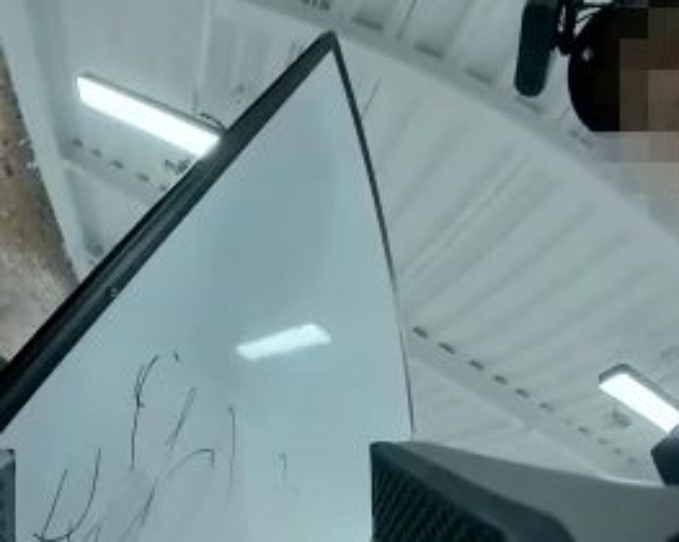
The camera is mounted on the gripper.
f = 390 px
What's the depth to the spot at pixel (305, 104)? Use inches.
Close to 16.7 inches.
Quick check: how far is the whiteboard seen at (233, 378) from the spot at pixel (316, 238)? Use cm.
Around 19.9 centimeters, point to point.
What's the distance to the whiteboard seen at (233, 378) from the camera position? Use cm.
About 34.1 centimeters from the camera.
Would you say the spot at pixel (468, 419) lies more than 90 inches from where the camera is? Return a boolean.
True
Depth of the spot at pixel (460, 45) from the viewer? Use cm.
Approximately 151.9 centimeters.
